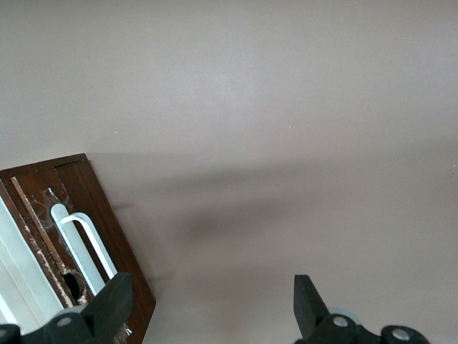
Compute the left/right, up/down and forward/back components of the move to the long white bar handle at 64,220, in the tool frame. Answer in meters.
left: 0.226 m, down: 0.050 m, forward: 0.230 m
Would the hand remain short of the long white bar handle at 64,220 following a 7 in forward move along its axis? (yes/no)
yes
